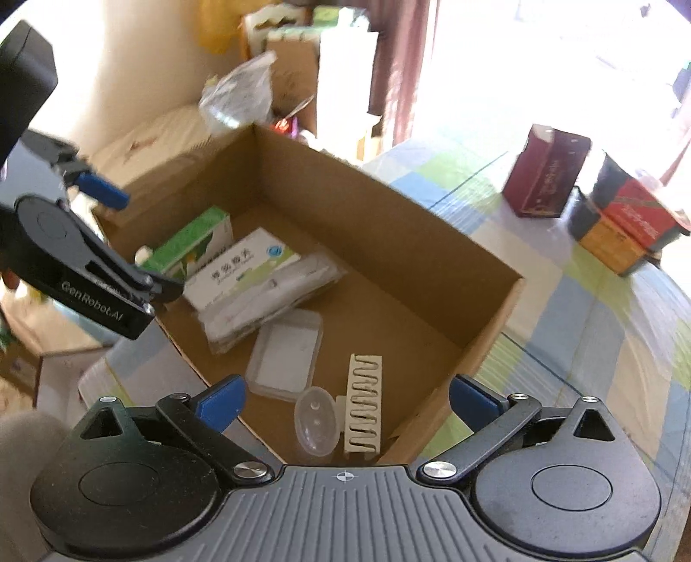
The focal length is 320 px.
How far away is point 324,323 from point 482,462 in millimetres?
276

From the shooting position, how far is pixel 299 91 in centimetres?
96.6

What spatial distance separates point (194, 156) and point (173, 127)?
1.15 meters

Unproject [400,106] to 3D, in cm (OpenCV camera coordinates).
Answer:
(27.9, -96.0, 138.3)

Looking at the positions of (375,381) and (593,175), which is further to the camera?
(593,175)

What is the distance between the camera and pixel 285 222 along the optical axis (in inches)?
15.83

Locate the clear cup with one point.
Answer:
(316,420)

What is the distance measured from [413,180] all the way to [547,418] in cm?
47.2

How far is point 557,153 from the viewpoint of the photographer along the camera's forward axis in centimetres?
35.9

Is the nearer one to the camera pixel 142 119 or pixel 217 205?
pixel 217 205

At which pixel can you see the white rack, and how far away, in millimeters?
[365,404], 247 millimeters

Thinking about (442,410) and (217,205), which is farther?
(217,205)

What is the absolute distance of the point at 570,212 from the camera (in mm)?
460

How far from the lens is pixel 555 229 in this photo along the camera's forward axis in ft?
1.51

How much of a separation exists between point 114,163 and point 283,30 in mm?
823

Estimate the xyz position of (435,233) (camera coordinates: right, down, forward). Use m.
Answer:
(0.077, -0.056, 0.263)

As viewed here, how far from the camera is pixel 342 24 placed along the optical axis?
958 mm

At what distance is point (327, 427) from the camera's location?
20.7 cm

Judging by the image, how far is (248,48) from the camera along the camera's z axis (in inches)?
37.63
